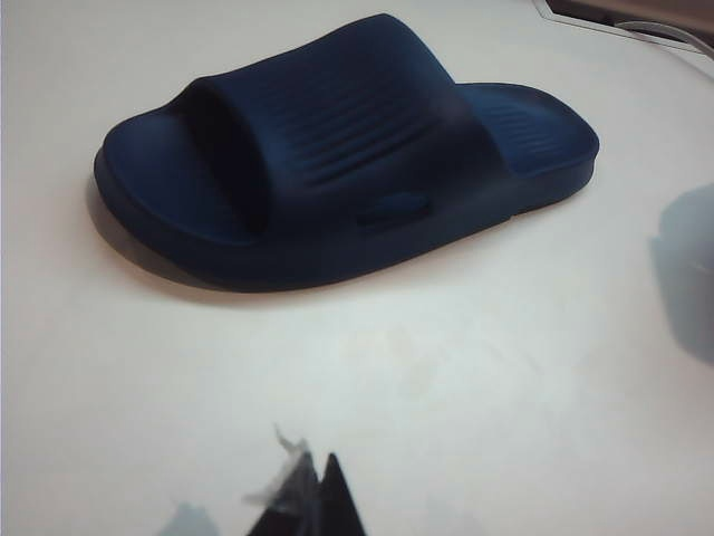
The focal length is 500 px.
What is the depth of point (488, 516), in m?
0.174
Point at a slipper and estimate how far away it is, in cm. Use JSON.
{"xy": [324, 162], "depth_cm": 20.1}
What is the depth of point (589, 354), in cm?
23.1
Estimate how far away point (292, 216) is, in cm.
19.8
